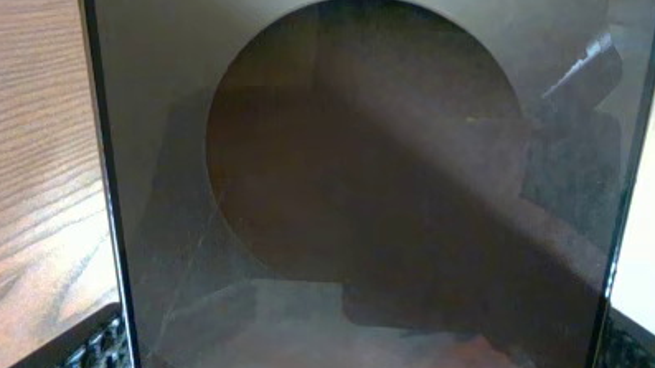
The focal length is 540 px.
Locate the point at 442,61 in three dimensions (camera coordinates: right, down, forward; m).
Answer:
(0.016, -0.017, 0.073)

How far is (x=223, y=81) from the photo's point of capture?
0.250ft

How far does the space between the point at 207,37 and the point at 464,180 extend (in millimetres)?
42

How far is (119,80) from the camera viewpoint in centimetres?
7.7

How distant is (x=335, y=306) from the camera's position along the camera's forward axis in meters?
0.090

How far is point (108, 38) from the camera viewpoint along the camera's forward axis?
0.243ft

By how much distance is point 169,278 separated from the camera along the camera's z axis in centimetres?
8.9

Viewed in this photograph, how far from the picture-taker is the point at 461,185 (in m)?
0.079

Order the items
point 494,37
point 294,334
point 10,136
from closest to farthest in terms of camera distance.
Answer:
point 494,37 → point 294,334 → point 10,136

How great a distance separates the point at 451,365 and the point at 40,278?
0.300 metres

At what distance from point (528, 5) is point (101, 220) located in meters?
0.363

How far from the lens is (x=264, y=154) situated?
8.0cm

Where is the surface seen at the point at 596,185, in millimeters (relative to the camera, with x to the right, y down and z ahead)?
(39, 0, 76)

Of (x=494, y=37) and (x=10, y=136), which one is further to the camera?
(x=10, y=136)

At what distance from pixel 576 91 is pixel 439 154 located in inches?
0.82

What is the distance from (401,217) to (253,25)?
0.036 m

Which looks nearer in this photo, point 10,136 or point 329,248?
point 329,248

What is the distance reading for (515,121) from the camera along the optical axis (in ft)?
0.242

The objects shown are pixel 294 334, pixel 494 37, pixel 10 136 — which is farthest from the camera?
pixel 10 136

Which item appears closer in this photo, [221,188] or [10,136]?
[221,188]

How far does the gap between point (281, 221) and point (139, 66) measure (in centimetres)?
3.1

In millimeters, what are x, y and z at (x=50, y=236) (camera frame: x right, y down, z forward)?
(-164, 31, 330)

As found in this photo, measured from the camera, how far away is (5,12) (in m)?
0.273
